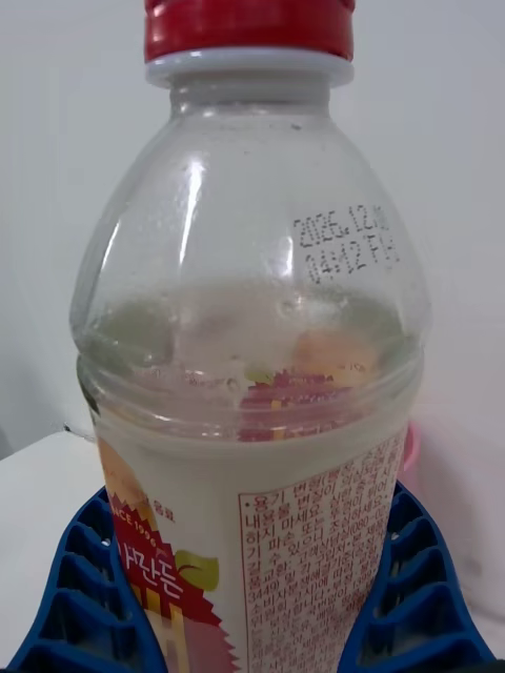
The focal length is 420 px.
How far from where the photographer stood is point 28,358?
937mm

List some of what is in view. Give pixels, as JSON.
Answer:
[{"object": "PET bottle", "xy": [254, 422]}]

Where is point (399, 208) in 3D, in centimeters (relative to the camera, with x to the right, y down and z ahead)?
(11.7, -10.2, 31.9)

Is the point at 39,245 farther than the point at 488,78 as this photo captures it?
Yes

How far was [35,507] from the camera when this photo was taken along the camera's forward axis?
2.284 ft

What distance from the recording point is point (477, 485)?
35.3 centimetres

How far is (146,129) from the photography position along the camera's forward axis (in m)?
0.46

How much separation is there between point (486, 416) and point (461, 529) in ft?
0.40

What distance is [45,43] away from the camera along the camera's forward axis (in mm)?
514

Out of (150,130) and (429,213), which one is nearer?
(429,213)

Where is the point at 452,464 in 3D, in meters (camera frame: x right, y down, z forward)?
(0.180, 0.110, 0.362)

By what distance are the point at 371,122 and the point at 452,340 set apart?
180 mm

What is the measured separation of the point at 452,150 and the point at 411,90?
0.05 meters

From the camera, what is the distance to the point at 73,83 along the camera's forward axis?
1.666 feet

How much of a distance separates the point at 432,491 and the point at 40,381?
85.5 cm

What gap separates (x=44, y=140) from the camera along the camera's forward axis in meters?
0.60

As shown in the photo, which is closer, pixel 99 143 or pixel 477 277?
pixel 477 277

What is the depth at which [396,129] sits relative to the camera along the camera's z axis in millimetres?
302
